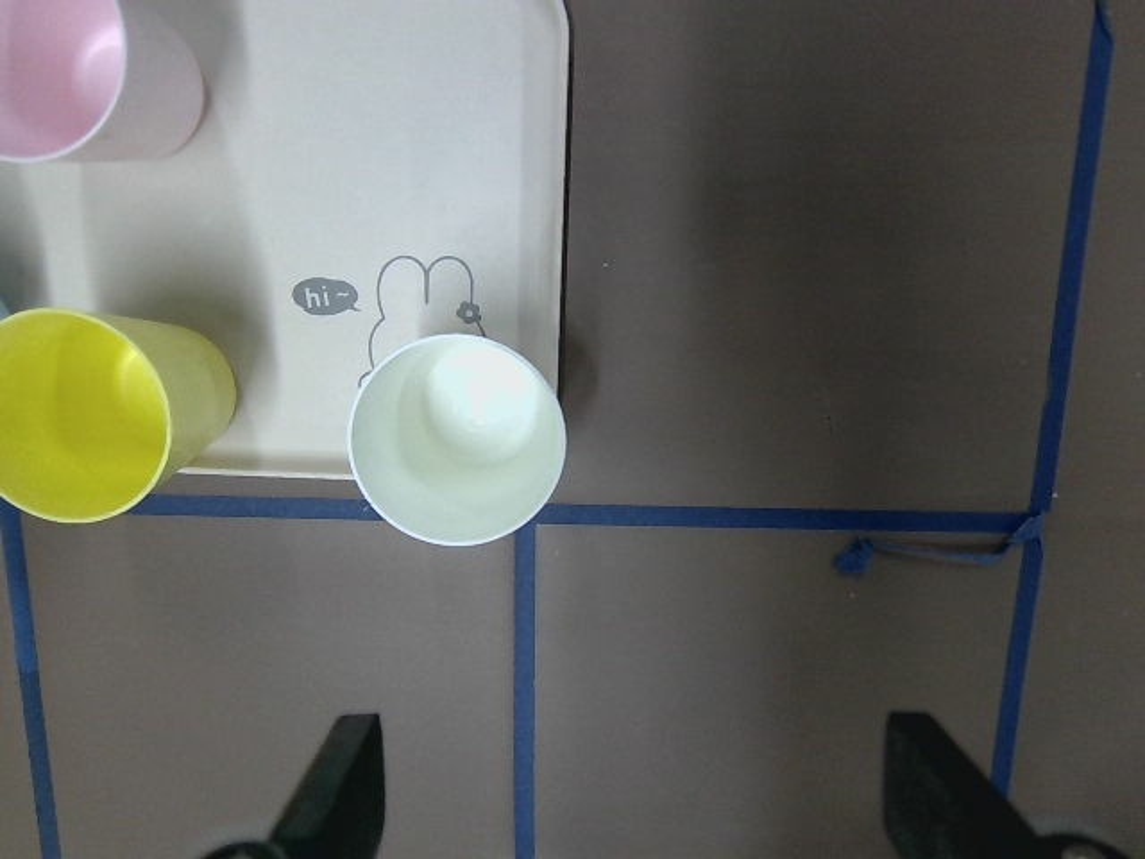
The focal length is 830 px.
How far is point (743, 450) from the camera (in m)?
0.380
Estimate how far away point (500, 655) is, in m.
0.399
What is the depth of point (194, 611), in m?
0.394
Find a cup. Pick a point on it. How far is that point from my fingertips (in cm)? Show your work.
Where the fingertips would meet: at (641, 730), depth ~ 16.0 cm
Cup: at (113, 401), depth ~ 34.7 cm
Forward = object depth - fingertip depth = 34.7 - 16.0 = 18.7 cm
Right of the fingertips ~ -20.6 cm
Down from the fingertips ~ -7.1 cm
Straight-line distance = sqrt(forward**2 + right**2 + down**2) = sqrt(18.7**2 + (-20.6)**2 + (-7.1)**2) = 28.7 cm
